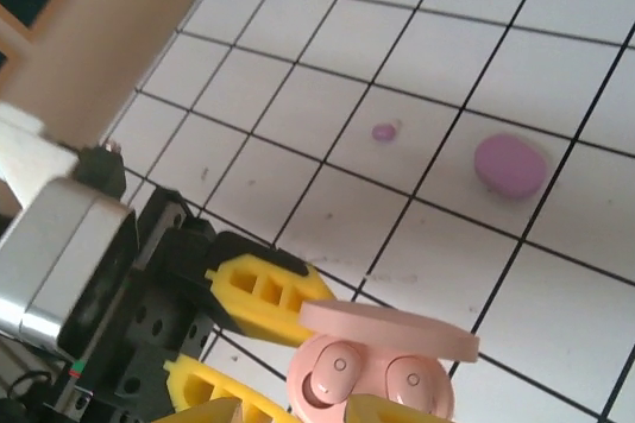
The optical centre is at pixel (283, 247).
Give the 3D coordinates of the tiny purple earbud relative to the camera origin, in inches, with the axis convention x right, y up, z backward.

(3.8, 4.4, -17.9)

